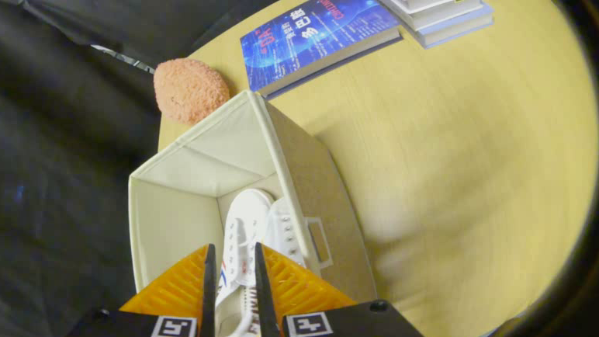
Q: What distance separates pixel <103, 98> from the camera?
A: That's 513 mm.
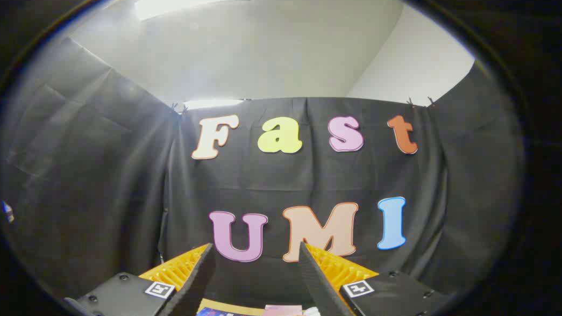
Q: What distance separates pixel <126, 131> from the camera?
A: That's 712 mm.
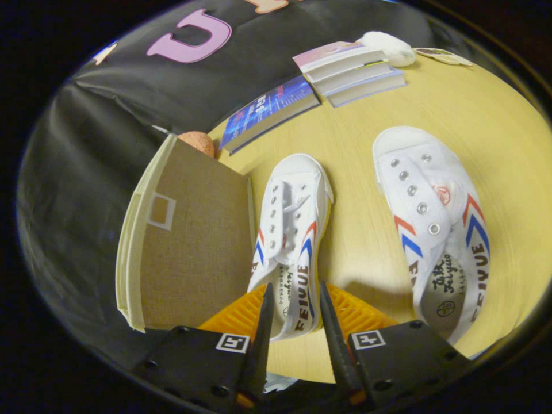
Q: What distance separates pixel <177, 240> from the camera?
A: That's 178 mm.
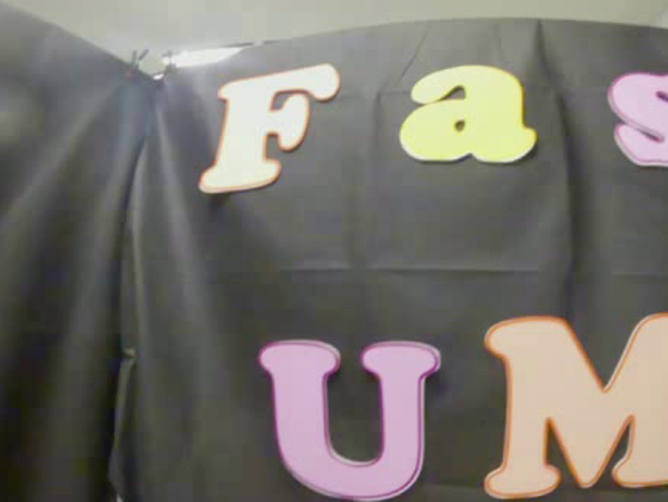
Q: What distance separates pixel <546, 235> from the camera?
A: That's 794 mm.
